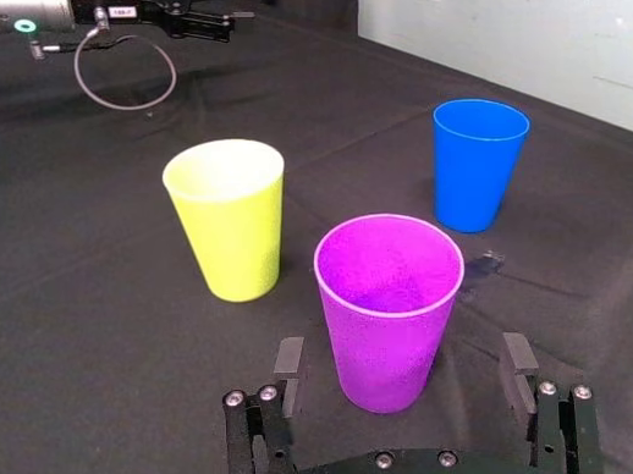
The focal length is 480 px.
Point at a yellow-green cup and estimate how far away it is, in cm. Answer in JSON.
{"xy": [225, 183], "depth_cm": 28.9}
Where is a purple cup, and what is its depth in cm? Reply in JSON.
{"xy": [387, 269], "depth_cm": 24.4}
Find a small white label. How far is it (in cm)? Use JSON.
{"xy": [116, 12], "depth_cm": 41.1}
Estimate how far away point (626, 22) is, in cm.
69.3
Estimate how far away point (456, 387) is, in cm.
24.5
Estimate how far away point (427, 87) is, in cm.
57.4
